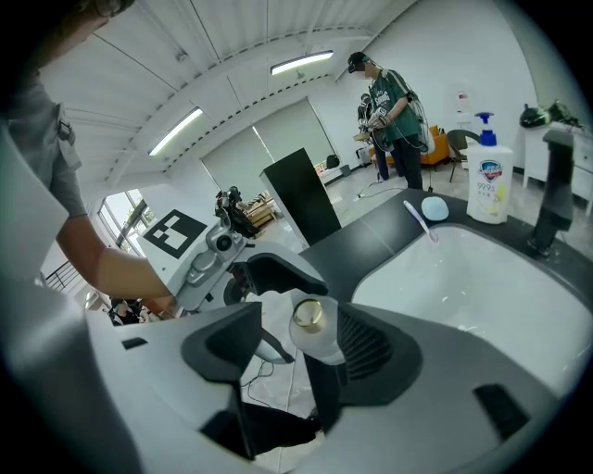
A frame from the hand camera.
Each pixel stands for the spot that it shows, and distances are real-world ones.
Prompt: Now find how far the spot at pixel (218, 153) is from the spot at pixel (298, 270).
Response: Close to 4.439 meters.

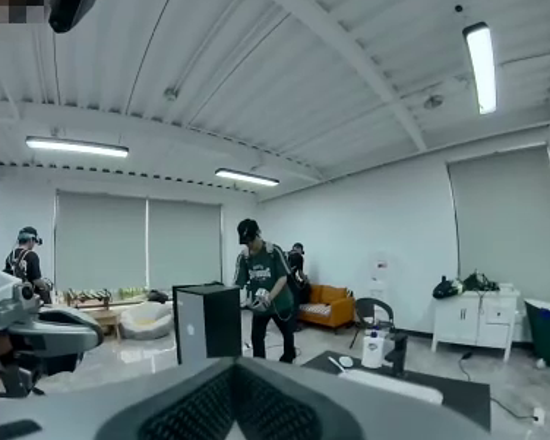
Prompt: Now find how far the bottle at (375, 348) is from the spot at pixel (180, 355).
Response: Close to 1.460 meters.

